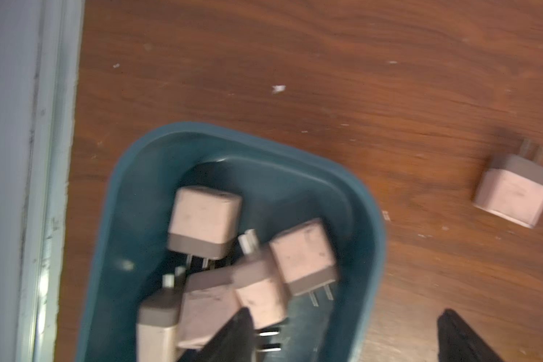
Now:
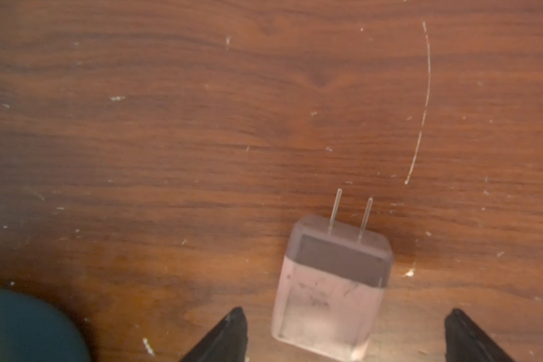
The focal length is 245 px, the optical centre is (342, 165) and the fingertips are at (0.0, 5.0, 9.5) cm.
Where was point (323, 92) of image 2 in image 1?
[514, 79]
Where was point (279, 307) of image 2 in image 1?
[497, 195]
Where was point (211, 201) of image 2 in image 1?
[440, 132]
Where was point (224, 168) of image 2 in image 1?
[451, 115]
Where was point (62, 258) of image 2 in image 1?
[339, 155]
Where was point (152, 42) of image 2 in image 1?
[419, 32]
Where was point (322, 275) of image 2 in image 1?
[524, 180]
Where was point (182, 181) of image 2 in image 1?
[424, 118]
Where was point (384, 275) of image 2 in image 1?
out of view
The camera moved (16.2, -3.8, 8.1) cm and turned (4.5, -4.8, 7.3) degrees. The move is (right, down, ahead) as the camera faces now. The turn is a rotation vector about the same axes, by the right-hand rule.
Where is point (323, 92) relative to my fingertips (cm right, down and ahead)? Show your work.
Match in image 1: (514, 79)
Lens distortion: small
Without the rotation = (514, 79) rotated by (-4.5, 4.8, -7.3) degrees = (529, 72)
Parallax in x = 529 − 323 = 206 px
Pixels from centre = 529 − 342 = 187 px
Depth = (focal length × move right − pixels from centre × move ahead) ÷ parallax = (245 × 16.2 − 187 × 8.1) ÷ 206 = (3969 − 1514.7) ÷ 206 = 2454.3 ÷ 206 = 11.9 cm
Right of the camera ≈ -0.9 cm
Down from the camera ≈ -3.3 cm
From the fingertips = (right, down, depth) − fingertips = (-0.9, -3.3, 11.9) − (0.0, 5.0, 9.5) = (-0.9, -8.3, 2.4) cm
Is that point where the fingertips would close? no
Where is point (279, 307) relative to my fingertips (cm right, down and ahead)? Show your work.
Match in image 1: (497, 195)
Lens distortion: small
Without the rotation = (497, 195) rotated by (-4.5, 4.8, -7.3) degrees = (533, 194)
Parallax in x = 533 − 279 = 254 px
Pixels from centre = 533 − 342 = 191 px
Depth = (focal length × move right − pixels from centre × move ahead) ÷ parallax = (245 × 16.2 − 191 × 8.1) ÷ 254 = (3969 − 1547.1) ÷ 254 = 2421.9 ÷ 254 = 9.5 cm
Right of the camera ≈ -2.4 cm
Down from the camera ≈ 5.2 cm
From the fingertips = (right, down, depth) − fingertips = (-2.4, 5.2, 9.5) − (0.0, 5.0, 9.5) = (-2.4, 0.2, 0.0) cm
Is that point where the fingertips would close? maybe
